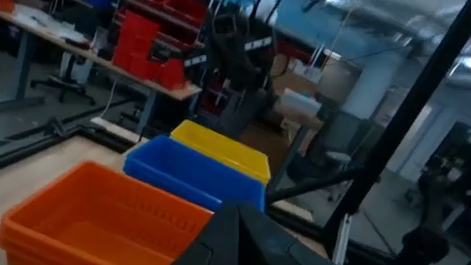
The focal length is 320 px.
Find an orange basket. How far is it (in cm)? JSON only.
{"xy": [101, 225], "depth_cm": 28.7}
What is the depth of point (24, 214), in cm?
20.4
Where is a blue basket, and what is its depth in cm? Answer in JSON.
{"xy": [206, 175], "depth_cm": 41.8}
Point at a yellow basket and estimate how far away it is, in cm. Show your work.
Position in the image: (211, 143)
Edge pixels: (178, 126), (269, 172)
Span in pixels = √((269 − 178)² + (172 − 126)²) = 102 px
Actual span ≈ 16.6 cm
Distance from the camera = focal length × actual span / span in pixels = 320 × 16.6 / 102 = 52.1 cm
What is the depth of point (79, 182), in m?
0.27
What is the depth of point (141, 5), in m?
4.66
